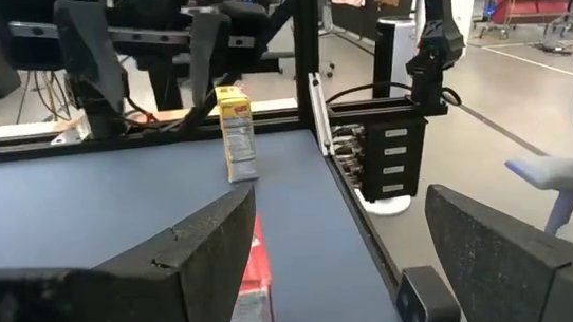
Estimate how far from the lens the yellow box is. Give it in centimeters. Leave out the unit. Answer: 43.6
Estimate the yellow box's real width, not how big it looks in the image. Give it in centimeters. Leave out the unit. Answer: 3.8
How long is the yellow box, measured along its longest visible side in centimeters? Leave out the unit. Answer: 12.9
